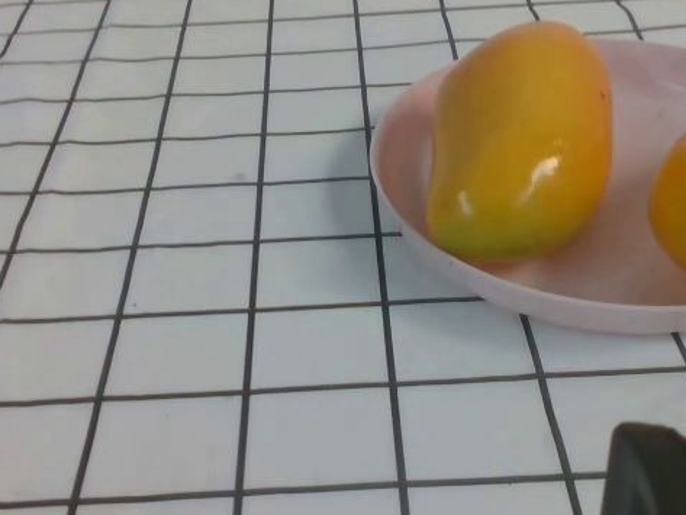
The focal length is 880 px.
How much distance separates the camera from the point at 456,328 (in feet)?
1.01

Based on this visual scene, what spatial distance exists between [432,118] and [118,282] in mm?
153

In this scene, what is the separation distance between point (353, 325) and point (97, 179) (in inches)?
5.77

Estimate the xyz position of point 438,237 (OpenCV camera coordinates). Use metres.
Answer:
(0.035, -0.007, 0.319)

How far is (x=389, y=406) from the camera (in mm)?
281

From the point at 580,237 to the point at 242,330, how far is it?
0.13m

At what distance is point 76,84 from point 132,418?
232mm

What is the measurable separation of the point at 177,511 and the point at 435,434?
81 millimetres

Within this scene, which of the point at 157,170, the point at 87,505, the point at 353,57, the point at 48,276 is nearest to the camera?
the point at 87,505

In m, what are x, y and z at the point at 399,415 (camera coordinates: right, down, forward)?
(0.018, 0.050, 0.277)

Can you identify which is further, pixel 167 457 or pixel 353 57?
pixel 353 57

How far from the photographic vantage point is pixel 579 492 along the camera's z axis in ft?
0.83

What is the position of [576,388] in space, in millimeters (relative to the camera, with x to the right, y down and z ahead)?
(76, 42, 284)

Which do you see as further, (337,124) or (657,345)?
(337,124)

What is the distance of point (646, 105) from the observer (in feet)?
1.34

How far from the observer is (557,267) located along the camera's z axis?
0.33m

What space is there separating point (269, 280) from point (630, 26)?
269mm

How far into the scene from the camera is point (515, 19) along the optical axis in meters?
0.49

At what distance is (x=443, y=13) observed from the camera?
503 millimetres

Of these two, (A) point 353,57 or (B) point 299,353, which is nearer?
(B) point 299,353

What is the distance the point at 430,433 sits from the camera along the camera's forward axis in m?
0.27

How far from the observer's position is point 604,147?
321mm

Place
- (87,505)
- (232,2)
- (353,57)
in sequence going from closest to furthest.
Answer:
(87,505)
(353,57)
(232,2)
